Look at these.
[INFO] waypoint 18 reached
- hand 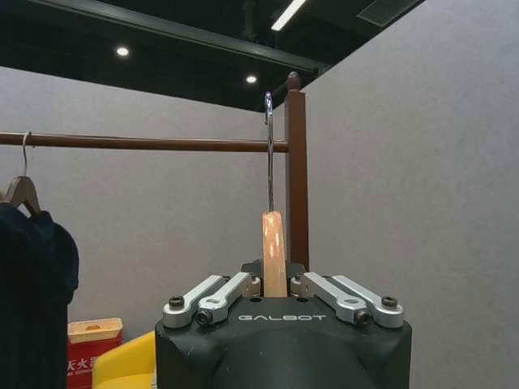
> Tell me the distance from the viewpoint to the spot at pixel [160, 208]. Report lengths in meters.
1.46 m.
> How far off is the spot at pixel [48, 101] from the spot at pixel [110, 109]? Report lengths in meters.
0.24 m.
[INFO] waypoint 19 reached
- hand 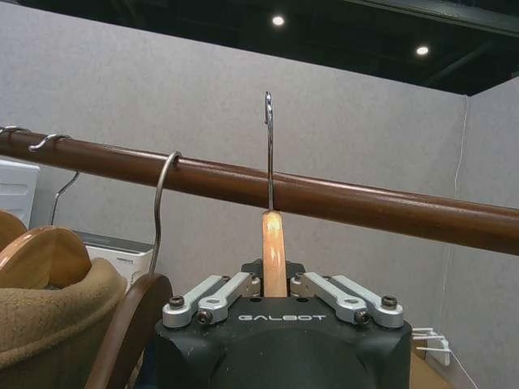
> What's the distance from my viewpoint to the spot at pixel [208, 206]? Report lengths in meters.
1.70 m.
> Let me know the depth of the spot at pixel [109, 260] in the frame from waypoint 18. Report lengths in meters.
1.36 m.
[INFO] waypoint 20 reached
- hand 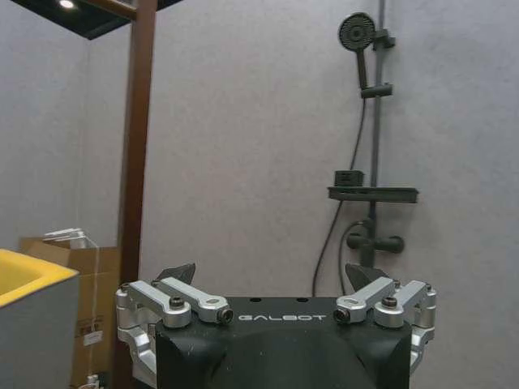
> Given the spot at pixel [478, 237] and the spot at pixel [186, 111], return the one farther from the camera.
The spot at pixel [186, 111].
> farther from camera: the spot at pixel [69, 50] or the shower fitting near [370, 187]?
The spot at pixel [69, 50].
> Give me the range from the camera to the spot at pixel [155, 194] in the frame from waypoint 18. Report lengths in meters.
1.46 m.
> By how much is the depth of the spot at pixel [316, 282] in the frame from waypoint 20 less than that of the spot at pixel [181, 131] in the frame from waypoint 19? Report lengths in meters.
0.50 m.
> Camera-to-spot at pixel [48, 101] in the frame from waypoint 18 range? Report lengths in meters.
1.32 m.
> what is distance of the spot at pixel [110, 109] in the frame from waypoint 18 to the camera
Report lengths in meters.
1.42 m.
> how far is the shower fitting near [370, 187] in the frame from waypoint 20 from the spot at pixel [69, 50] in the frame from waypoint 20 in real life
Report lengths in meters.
1.95 m.
